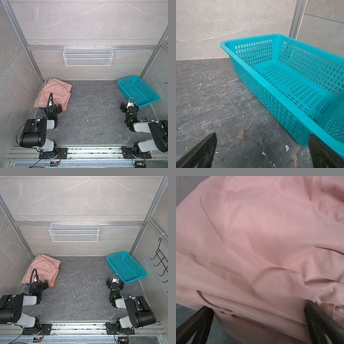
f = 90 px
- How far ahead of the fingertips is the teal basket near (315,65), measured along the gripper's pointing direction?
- 0.236 m.
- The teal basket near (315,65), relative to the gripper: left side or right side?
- Right.
